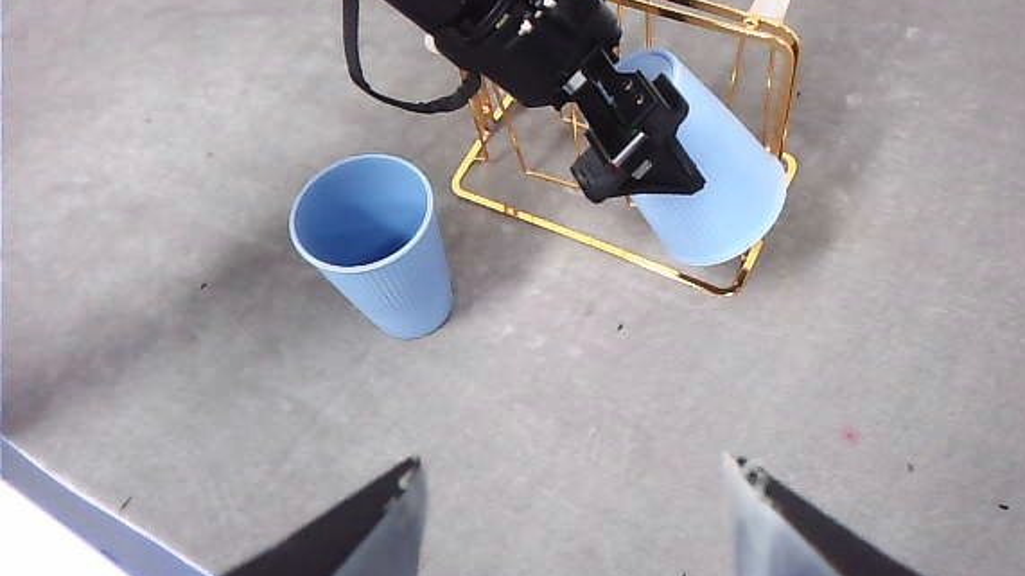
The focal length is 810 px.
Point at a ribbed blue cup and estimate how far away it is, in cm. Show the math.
Position in the image: (365, 225)
Endpoints: (320, 173), (452, 300)
Size in pixels = √((452 − 320)² + (300 − 173)²) = 183 px
True size ≈ 11.3 cm
Distance = focal length × true size ÷ size in pixels = 810 × 11.3 ÷ 183 = 50.0 cm
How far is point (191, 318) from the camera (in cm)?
56.8
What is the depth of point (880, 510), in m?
0.467
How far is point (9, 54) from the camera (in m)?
0.712
